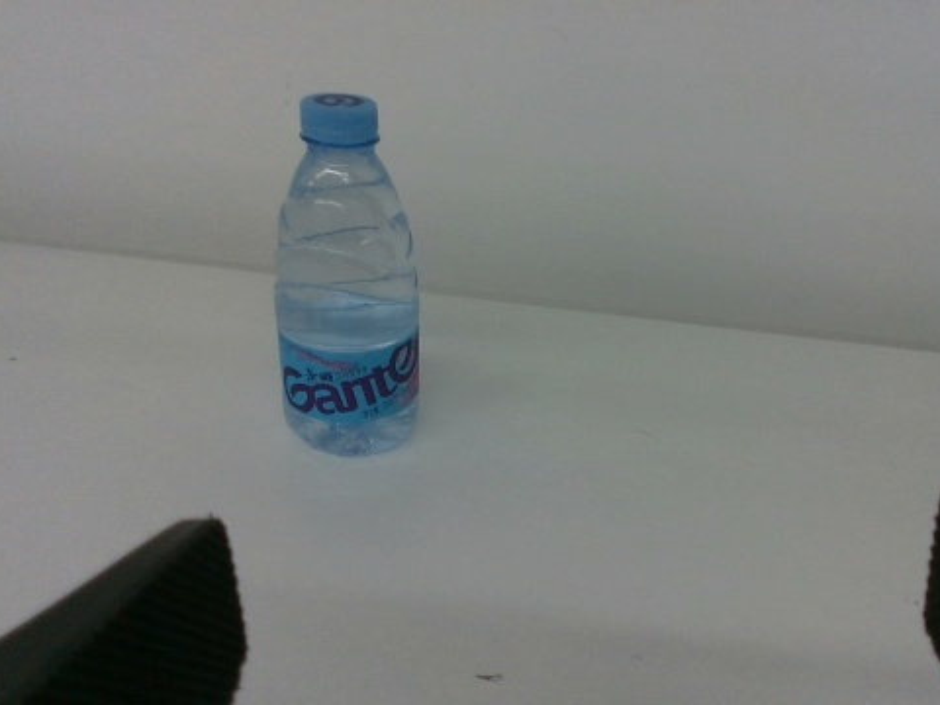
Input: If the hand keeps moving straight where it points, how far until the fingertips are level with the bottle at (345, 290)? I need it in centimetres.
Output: approximately 26.9 cm
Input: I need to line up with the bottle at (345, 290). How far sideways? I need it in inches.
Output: 3.8 in to the left
